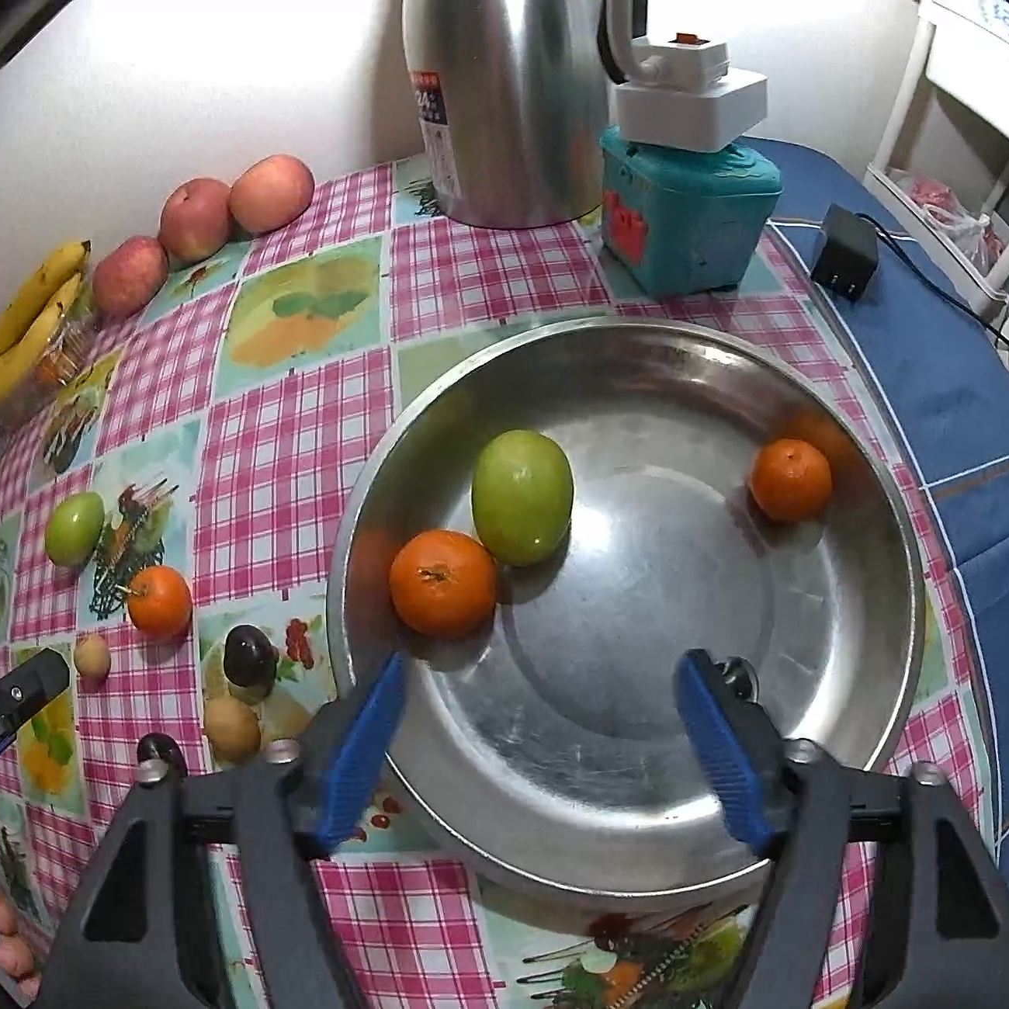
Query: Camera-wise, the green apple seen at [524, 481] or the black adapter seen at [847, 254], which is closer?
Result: green apple
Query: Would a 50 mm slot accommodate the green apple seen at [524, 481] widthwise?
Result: yes
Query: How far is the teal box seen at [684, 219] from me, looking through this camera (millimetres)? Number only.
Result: 182
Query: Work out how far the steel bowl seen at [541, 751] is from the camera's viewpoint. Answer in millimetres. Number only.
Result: 170
